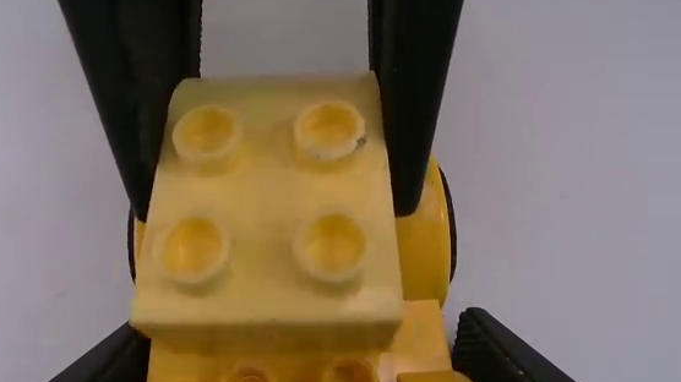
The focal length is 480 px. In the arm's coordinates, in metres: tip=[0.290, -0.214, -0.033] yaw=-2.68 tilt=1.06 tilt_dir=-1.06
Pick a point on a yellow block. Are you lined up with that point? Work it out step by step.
Yellow block: at (268, 254)
Where the gripper would land if it went straight down: (308, 339)
Error right in the image ≈ -0.002 m
Error up in the image ≈ 0.002 m
Image right, in the arm's axes = (cos(yaw), sin(yaw)) = (cos(-2.68), sin(-2.68)) = (-0.895, -0.445)
Image up, in the arm's axes = (-sin(yaw), cos(yaw)) = (0.445, -0.895)
Move = error right × image right + error up × image up = -0.002 × (-0.895, -0.445) + 0.002 × (0.445, -0.895) = (0.003, -0.001) m
New position = tip + move = (0.290, -0.214) + (0.003, -0.001) = (0.293, -0.215) m
Length of the move = √(0.003² + (-0.001)²) = 0.003 m
Lined up (within 0.02 m)? 0.003 < 0.02, so yes
